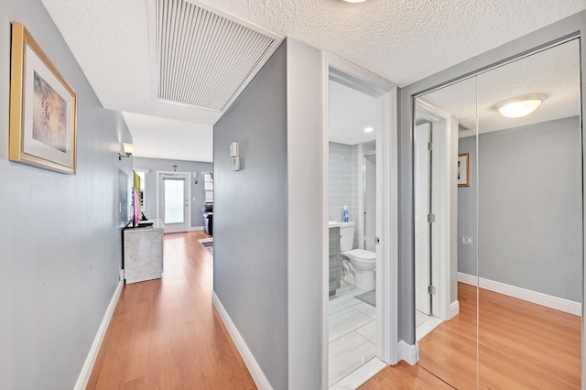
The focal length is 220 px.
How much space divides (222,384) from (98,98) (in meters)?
2.76

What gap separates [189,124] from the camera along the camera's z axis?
3625mm

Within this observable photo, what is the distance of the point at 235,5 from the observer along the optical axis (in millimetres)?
1049

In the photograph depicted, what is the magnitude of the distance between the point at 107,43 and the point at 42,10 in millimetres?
319

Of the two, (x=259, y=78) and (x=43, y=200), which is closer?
(x=43, y=200)

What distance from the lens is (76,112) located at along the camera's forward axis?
1.48 m

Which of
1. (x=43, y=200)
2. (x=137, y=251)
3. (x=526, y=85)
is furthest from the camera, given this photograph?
(x=137, y=251)

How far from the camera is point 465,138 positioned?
5.20 feet

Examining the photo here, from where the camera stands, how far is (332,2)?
1.02 meters

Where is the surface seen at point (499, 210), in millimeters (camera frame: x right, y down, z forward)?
(1403, 103, 1474)

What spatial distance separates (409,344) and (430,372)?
7.8 inches

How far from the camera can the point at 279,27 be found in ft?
3.89

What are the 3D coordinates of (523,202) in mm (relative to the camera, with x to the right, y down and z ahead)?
(1472, 50, 1386)

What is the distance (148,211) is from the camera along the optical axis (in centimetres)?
740

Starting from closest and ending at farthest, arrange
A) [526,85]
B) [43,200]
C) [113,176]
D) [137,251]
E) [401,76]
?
[43,200], [526,85], [401,76], [113,176], [137,251]

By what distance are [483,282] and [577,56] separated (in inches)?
55.0

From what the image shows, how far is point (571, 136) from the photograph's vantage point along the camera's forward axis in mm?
1142

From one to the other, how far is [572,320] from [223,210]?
2630 mm

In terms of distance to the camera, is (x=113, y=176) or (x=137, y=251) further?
(x=137, y=251)

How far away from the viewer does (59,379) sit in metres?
1.21

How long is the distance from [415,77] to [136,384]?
3120 millimetres

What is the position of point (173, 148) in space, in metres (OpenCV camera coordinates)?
(-3.16, -1.22, 5.73)

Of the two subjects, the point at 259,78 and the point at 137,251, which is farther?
the point at 137,251
